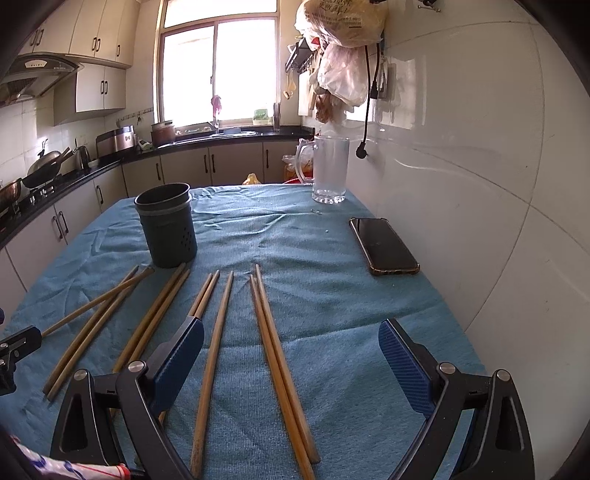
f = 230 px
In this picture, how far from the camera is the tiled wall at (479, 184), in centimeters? 26.6 cm
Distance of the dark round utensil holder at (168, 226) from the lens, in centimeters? 26.1 cm
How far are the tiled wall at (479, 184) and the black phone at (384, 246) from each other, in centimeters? 21.0 cm
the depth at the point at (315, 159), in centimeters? 48.1 cm
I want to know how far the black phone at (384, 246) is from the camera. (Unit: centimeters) 33.7 cm
